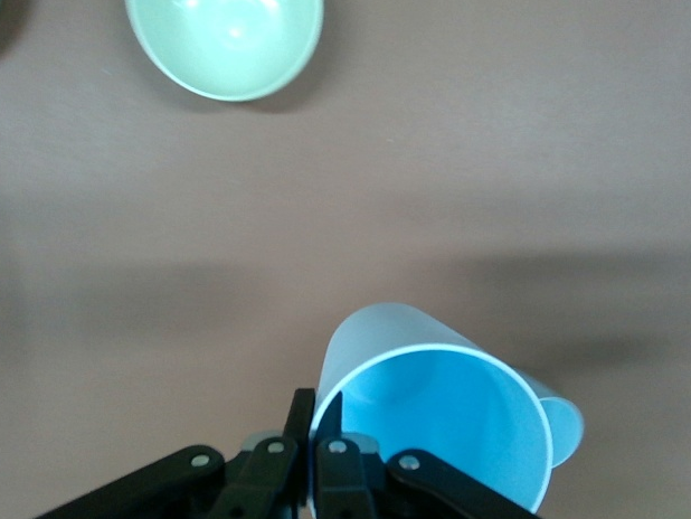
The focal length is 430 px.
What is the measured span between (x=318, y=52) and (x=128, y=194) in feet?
0.680

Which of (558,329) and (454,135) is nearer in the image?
(454,135)

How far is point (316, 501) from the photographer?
0.297ft

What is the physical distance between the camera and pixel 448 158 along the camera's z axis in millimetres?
404

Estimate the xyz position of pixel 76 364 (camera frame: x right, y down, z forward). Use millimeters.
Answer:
(-258, 100, 410)

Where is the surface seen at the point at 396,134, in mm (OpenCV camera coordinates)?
(46, -113, 395)

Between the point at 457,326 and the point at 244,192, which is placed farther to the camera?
the point at 457,326

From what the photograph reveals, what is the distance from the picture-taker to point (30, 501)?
43.5 centimetres

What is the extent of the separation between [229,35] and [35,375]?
1.182ft

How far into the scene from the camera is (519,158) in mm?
411

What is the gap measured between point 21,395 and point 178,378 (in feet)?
0.486

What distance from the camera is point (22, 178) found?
370 mm

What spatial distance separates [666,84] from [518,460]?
431 mm

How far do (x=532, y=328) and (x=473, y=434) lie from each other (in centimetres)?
31.6

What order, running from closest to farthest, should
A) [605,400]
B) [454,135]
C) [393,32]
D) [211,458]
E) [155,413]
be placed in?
[211,458]
[393,32]
[454,135]
[155,413]
[605,400]

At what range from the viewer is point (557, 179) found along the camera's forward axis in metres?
0.419

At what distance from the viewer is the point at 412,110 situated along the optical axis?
0.392 m

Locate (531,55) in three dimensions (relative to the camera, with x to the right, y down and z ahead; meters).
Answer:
(0.168, -0.185, 0.392)

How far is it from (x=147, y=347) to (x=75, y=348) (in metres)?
0.066

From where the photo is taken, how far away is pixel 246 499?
3.49 inches

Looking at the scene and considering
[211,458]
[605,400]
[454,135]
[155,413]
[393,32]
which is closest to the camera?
[211,458]

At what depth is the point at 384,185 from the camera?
1.324ft
